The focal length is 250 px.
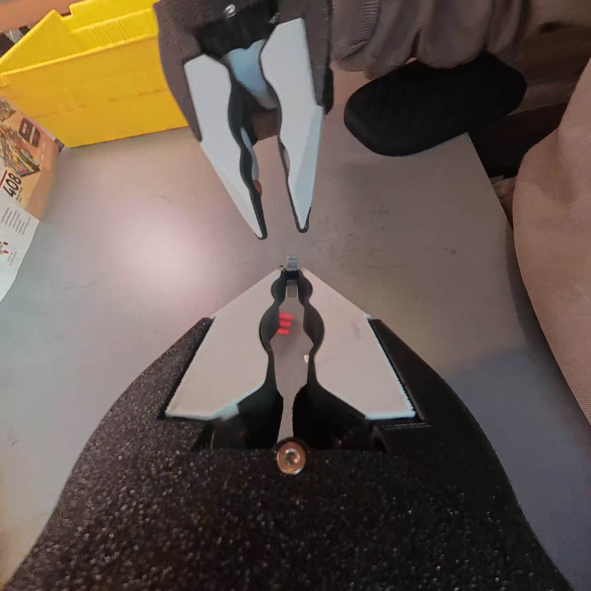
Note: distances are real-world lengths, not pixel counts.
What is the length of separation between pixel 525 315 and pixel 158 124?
495 millimetres

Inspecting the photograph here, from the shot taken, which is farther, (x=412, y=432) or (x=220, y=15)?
(x=220, y=15)

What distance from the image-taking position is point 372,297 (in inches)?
8.17

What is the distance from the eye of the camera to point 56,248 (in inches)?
12.29

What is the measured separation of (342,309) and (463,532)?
70 mm

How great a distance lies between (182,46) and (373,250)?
186 millimetres

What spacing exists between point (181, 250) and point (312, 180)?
0.181 metres

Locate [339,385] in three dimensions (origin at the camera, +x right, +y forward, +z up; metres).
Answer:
(0.013, 0.071, -0.025)

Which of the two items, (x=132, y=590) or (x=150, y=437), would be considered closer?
(x=132, y=590)

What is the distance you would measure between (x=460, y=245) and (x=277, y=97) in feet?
0.587

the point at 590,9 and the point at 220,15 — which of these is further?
the point at 590,9

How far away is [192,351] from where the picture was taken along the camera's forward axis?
82 millimetres

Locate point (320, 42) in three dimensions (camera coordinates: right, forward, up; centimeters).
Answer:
(1.3, 12.9, 12.9)

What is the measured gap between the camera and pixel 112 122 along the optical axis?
14.74 inches

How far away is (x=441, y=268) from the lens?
8.15 inches

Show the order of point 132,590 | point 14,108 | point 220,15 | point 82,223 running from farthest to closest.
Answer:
point 14,108, point 82,223, point 220,15, point 132,590

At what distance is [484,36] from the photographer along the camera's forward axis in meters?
0.258

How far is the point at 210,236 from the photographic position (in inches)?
10.72

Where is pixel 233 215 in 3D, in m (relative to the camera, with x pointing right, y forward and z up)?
(-0.068, 0.280, 0.088)

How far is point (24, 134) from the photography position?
36.9 centimetres

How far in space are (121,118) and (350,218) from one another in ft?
1.230

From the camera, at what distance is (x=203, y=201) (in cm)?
30.0

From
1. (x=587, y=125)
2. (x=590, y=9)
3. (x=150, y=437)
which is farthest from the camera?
(x=590, y=9)
